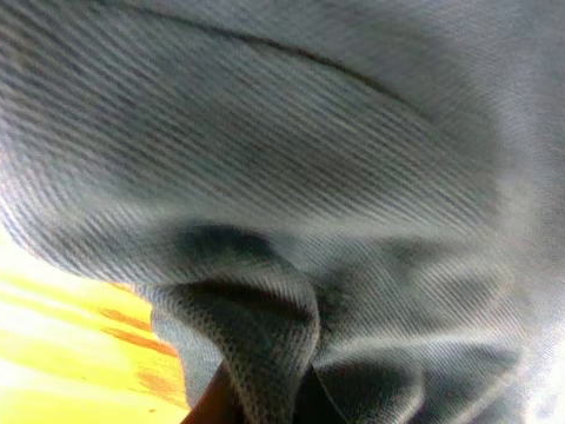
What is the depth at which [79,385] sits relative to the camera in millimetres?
118

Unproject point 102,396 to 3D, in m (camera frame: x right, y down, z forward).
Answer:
(-0.060, 0.062, 0.125)

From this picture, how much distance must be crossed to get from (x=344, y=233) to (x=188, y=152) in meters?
0.036

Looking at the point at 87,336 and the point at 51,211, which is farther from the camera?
the point at 87,336

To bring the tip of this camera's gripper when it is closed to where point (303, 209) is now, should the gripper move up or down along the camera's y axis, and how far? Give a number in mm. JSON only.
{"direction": "up", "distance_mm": 35}

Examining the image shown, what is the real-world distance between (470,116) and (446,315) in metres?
0.060

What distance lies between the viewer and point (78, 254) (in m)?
0.067

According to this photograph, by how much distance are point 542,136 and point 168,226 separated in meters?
0.076

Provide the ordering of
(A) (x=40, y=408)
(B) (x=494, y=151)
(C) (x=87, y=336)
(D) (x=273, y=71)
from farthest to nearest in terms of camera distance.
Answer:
(A) (x=40, y=408)
(C) (x=87, y=336)
(B) (x=494, y=151)
(D) (x=273, y=71)

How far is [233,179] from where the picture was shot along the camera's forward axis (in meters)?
0.064

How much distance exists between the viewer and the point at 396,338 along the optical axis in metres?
0.113

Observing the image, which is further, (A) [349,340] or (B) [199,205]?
(A) [349,340]

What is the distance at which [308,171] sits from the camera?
66 mm

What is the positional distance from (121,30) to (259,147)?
2.6 centimetres

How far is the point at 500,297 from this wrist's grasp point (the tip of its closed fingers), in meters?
0.069

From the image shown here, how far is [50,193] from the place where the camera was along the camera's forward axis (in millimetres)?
60

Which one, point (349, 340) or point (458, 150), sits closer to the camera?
point (458, 150)

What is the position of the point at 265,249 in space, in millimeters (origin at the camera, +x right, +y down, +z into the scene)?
(-4, 7, 77)

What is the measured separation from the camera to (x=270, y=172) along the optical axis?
0.065 m

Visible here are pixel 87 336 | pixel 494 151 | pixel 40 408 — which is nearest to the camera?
pixel 494 151

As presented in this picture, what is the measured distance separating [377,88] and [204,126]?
0.029 meters

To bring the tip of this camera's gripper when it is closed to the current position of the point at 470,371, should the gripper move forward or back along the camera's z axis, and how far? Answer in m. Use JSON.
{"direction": "forward", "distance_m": 0.044}

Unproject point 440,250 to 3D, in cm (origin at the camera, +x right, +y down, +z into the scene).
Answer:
(3.7, 0.9, 9.0)

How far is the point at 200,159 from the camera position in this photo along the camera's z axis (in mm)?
61

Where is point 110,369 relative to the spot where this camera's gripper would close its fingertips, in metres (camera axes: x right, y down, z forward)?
(-0.049, 0.014, 0.019)

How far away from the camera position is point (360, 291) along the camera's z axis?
0.095m

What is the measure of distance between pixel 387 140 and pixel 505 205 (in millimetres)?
40
